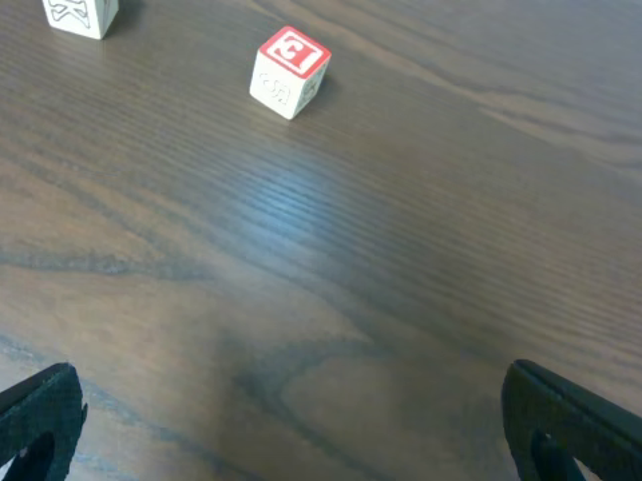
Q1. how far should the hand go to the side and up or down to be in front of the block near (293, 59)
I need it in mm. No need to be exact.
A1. Right 3 millimeters, up 63 millimeters.

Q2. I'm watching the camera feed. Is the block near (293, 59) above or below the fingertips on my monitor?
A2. Above.

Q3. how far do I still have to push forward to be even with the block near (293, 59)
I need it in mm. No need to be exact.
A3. 167 millimeters.

